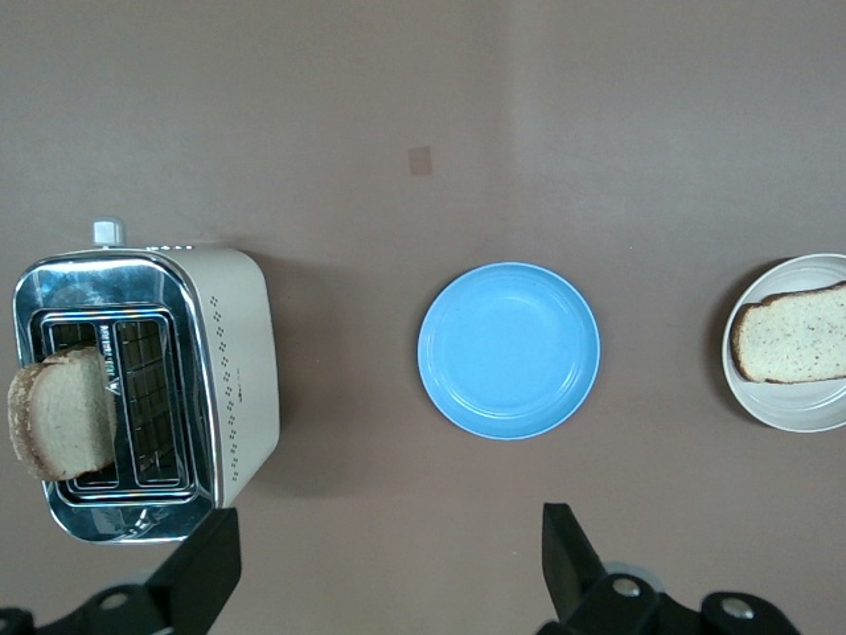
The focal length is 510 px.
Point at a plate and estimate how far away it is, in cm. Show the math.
Location: (509, 334)
Edges: (418, 350), (599, 350)
Size in the image = 599 - 418 = 181 px
Actual size ~ 19.8 cm
Distance = focal length * actual size / size in the image = 510 * 19.8 / 181 = 55.8 cm
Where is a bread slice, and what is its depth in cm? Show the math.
Location: (788, 338)
Edges: (788, 293), (788, 382)
Size in the image = 382 - 293 = 89 px
Actual size ~ 10.0 cm
Distance = focal length * actual size / size in the image = 510 * 10.0 / 89 = 57.3 cm
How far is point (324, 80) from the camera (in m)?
0.540
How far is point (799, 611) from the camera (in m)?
0.623
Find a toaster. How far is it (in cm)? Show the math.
Location: (175, 316)
Edges: (135, 249), (167, 540)
Size in the image = sqrt((167 - 135)**2 + (540 - 249)**2) = 293 px
Actual size ~ 24.4 cm
Distance = focal length * actual size / size in the image = 510 * 24.4 / 293 = 42.5 cm
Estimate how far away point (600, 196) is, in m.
0.553
